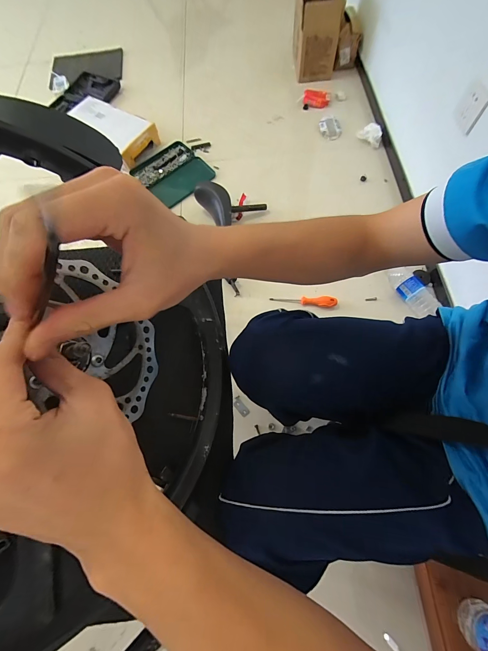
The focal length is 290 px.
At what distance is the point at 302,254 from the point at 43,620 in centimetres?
35.4

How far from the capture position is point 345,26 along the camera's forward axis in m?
1.148

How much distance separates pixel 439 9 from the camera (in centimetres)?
54.8

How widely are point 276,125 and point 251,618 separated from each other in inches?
56.07

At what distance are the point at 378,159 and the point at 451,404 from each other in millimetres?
1020

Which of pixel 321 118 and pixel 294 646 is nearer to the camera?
pixel 294 646

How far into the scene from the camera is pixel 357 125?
109.4 cm

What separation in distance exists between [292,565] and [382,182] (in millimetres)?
1150

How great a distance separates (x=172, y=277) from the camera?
17.7cm

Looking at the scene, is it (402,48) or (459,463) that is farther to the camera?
(402,48)

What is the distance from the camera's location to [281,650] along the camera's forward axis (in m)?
0.159

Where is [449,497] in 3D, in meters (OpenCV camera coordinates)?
(0.235, 0.195, 0.324)

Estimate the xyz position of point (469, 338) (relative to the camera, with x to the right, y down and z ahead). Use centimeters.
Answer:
(32.5, 1.8, 40.6)

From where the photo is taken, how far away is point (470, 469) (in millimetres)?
347

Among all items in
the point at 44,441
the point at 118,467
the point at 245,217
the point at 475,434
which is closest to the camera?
the point at 44,441

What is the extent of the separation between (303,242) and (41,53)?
1935mm

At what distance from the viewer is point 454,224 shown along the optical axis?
0.788ft

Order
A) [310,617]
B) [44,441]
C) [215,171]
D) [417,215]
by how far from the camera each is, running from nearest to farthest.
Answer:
1. [44,441]
2. [310,617]
3. [417,215]
4. [215,171]

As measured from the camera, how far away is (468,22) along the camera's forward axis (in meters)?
0.596

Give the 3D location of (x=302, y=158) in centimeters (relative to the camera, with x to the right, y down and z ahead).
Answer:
(22.2, -63.4, 107.8)

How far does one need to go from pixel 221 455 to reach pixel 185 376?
0.111 metres

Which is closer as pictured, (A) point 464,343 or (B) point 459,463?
(B) point 459,463

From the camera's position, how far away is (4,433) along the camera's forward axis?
0.119 meters
